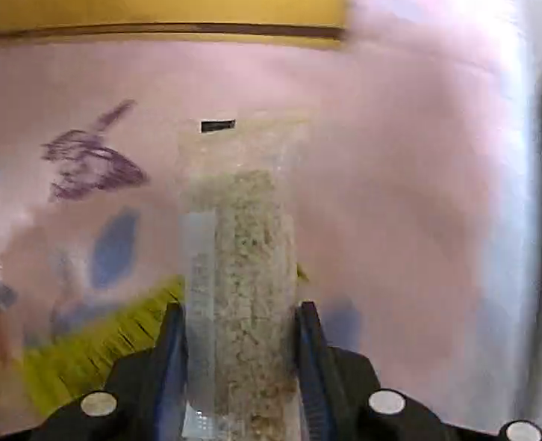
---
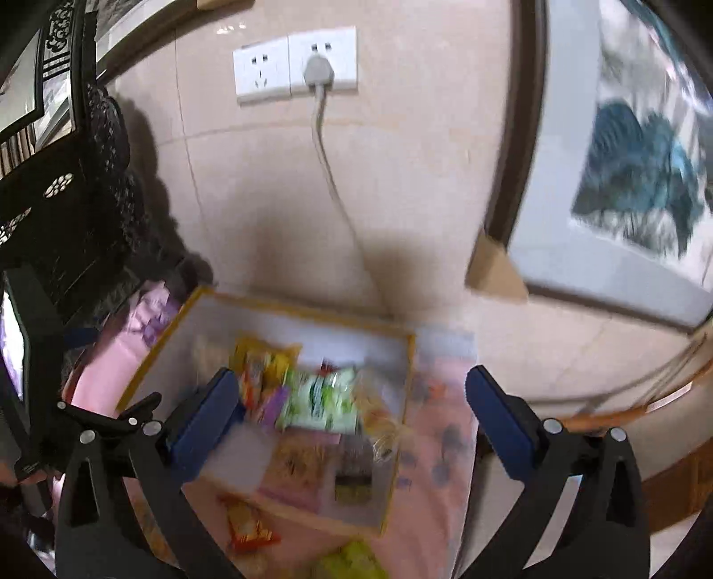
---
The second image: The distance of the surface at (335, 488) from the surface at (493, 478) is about 17 in.
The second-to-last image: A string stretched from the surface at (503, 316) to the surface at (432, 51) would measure 7 in.
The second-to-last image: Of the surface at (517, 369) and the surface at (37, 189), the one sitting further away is the surface at (37, 189).
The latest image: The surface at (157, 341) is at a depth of 12 in.
